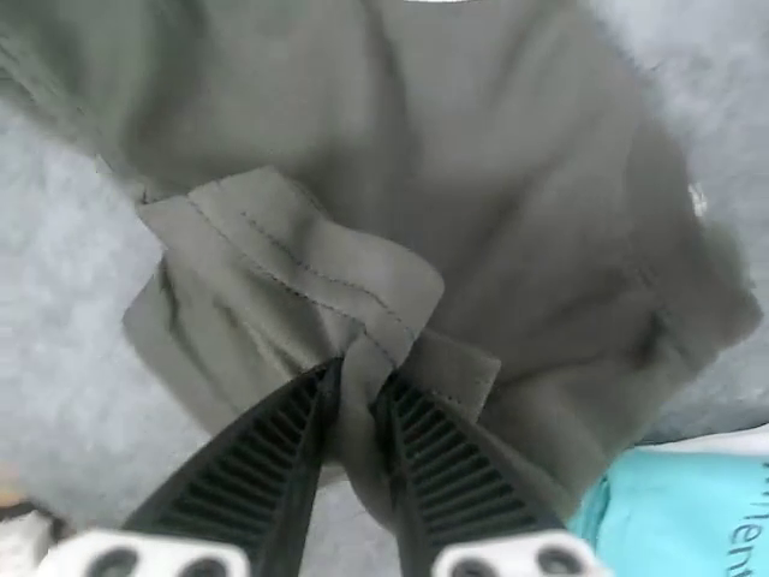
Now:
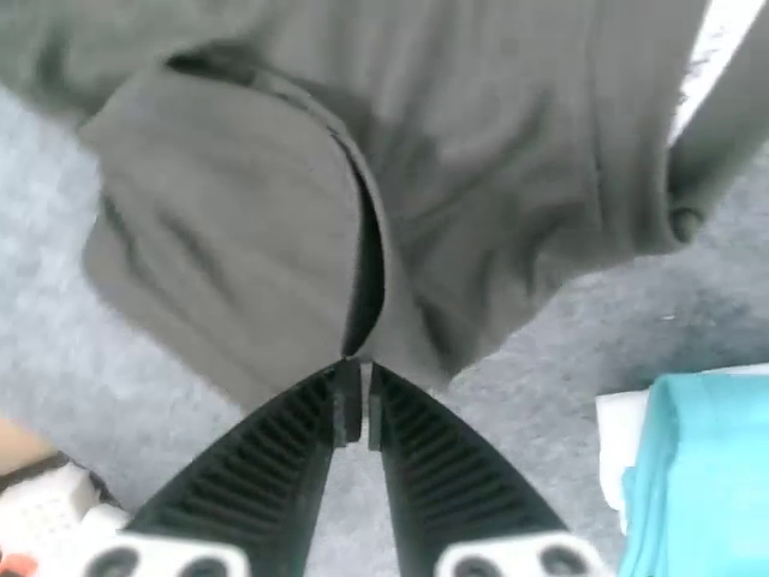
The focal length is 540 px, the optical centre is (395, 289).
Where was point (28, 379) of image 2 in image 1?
[21, 423]
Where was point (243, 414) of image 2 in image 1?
hidden
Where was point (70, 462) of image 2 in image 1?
[35, 510]
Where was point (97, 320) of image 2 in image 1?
[115, 372]
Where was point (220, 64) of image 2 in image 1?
[301, 181]
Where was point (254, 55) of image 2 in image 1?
[329, 180]
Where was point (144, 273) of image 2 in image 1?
[180, 334]
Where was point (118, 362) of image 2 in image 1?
[123, 413]
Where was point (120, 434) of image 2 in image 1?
[104, 484]
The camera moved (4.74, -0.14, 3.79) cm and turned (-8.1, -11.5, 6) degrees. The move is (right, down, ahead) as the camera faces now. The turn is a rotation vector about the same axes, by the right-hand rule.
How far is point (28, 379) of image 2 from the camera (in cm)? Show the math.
Match in image 1: (21, 423)
Lens distortion: small
With the camera's turn undone = (21, 423) rotated by (8.1, 11.5, -6) degrees = (180, 363)
Shift in x = 180 - 28 = 152 px
Pixels from centre = 180 - 395 = -215 px
Depth = (focal length · move right - pixels from centre · move ahead) / shift = (540 · 4.74 - (-215) · 3.79) / 152 = (2559.6 - (-814.85)) / 152 = 3374.45 / 152 = 22.2 cm
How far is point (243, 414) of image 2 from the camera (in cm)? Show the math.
Match in image 1: hidden, so can't triangulate
Depth ≈ 21.9 cm
